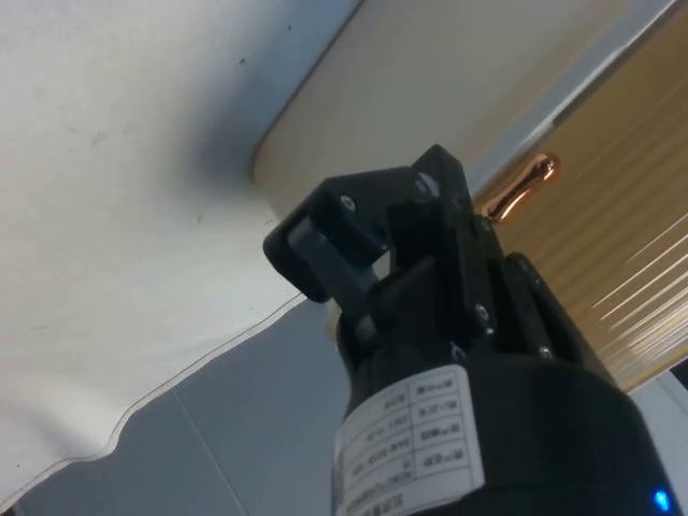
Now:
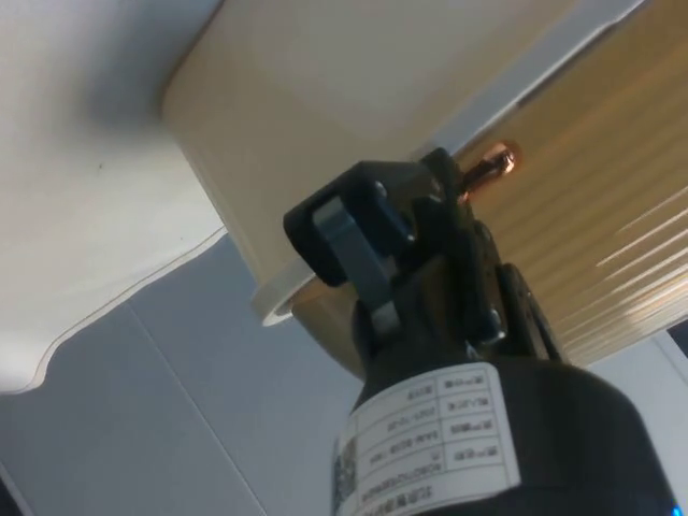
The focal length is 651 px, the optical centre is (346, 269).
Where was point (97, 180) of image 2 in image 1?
[193, 232]
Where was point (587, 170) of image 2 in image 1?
[615, 174]
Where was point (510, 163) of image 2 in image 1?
[550, 170]
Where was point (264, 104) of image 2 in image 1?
[342, 149]
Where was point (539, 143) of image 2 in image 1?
[572, 153]
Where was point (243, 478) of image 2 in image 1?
out of view
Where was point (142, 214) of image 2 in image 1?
[222, 275]
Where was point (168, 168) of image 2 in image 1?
[249, 230]
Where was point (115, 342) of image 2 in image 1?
[168, 447]
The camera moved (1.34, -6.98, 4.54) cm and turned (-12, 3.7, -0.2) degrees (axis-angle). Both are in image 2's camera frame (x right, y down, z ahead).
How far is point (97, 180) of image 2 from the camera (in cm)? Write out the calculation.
In image 1: (193, 232)
Lens distortion: small
With the camera's turn undone = (193, 232) rotated by (12, -3.7, 0.2) degrees = (142, 89)
Disparity in y = 89 - 180 = -91 px
Pixels from centre = 89 - 269 = -180 px
Depth = (focal length * move down - pixels from centre * move ahead) / disparity = (651 * (-6.98) - (-180) * 4.54) / (-91) = (-4543.98 - (-817.2)) / (-91) = -3726.78 / (-91) = 41.0 cm
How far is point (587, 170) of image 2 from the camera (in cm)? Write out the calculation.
In image 1: (615, 174)
Lens distortion: small
With the camera's turn undone = (615, 174) rotated by (12, -3.7, 0.2) degrees = (580, 33)
Disparity in y = 33 - 170 = -137 px
Pixels from centre = 33 - 269 = -236 px
Depth = (focal length * move down - pixels from centre * move ahead) / disparity = (651 * (-6.98) - (-236) * 4.54) / (-137) = (-4543.98 - (-1071.44)) / (-137) = -3472.54 / (-137) = 25.3 cm
